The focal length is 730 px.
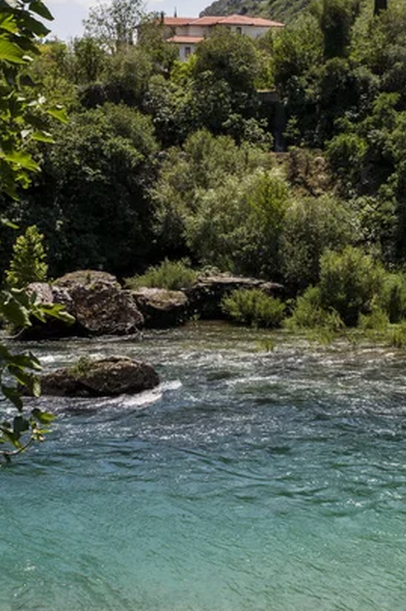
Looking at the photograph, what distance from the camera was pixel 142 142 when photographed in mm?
35488

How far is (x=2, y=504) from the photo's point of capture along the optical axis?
9.65 m

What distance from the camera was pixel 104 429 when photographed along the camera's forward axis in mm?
13343

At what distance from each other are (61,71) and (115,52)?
212 inches

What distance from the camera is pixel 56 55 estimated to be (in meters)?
43.9

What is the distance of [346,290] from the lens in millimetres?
25303

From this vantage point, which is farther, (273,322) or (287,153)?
(287,153)

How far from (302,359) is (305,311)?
17.1 feet

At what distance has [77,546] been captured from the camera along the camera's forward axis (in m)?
8.44

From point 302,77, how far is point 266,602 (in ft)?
128

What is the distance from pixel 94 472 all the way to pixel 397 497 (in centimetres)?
441

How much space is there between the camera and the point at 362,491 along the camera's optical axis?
1019cm

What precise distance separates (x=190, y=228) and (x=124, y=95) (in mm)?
14458

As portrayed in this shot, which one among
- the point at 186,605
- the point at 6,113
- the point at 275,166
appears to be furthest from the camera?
the point at 275,166

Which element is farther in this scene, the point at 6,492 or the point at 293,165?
the point at 293,165

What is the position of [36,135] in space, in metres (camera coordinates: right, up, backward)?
(-0.62, 0.64, -2.75)

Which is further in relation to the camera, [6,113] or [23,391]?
[23,391]

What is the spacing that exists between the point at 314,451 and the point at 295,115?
33236 mm

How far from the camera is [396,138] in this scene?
32.0 meters

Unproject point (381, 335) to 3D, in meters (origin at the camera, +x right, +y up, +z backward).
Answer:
(5.47, -0.93, -22.49)

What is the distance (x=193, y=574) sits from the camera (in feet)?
25.5

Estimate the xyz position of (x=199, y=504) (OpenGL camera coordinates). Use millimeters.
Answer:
(-40, -2667, -9757)

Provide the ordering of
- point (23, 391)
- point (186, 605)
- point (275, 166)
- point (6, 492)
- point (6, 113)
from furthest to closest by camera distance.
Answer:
point (275, 166) > point (23, 391) > point (6, 492) > point (186, 605) > point (6, 113)
